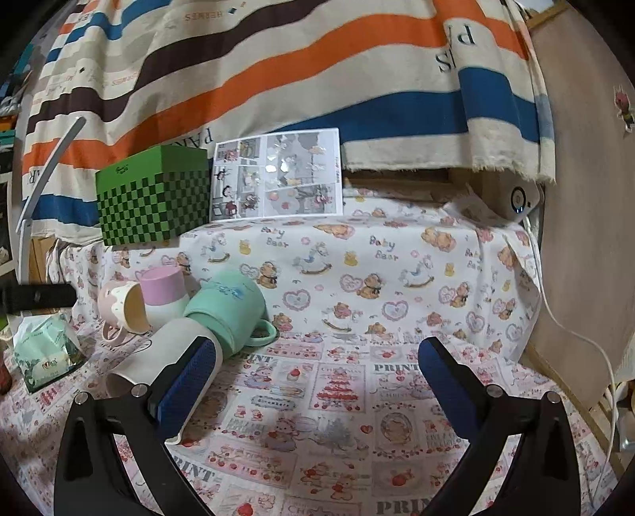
Pixel (236, 131): more than 0.51 m from the lens or not?
[1] No
[2] Yes
=> 1
I'd like the distance from the camera to pixel (285, 188).
[1] 0.380 m
[2] 0.239 m
=> 1
distance camera pixel (149, 93)
[1] 0.265 m
[2] 0.123 m
=> 1
distance camera pixel (305, 122)
[1] 0.378 m
[2] 0.625 m
=> 1
